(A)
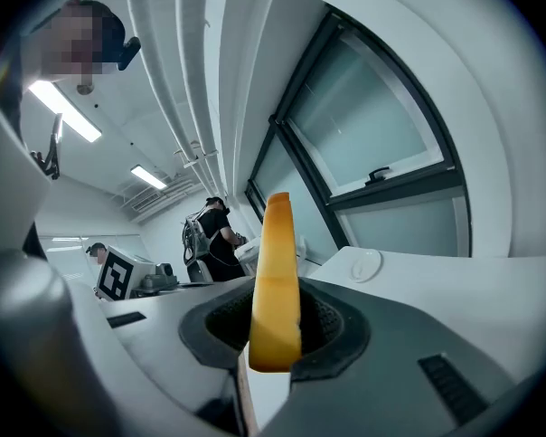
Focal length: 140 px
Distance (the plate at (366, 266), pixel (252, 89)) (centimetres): 107
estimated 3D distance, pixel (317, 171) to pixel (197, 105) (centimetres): 102
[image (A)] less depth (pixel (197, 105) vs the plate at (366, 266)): plate at (366, 266)
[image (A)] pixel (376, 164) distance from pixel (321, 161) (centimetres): 41
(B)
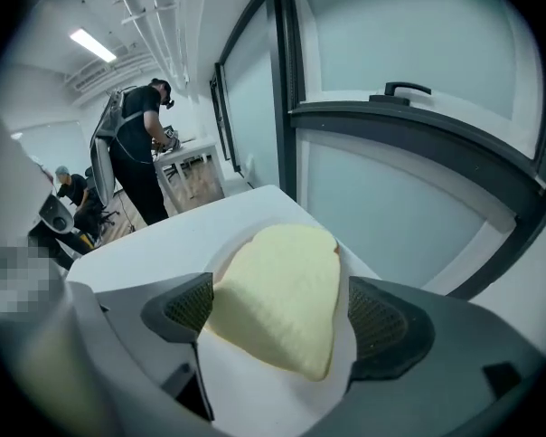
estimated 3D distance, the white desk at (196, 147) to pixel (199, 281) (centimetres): 119
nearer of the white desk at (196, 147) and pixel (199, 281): pixel (199, 281)
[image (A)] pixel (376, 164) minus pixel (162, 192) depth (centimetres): -266
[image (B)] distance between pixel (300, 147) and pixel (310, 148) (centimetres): 6
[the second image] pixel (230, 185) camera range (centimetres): 185
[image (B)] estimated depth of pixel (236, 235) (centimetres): 20
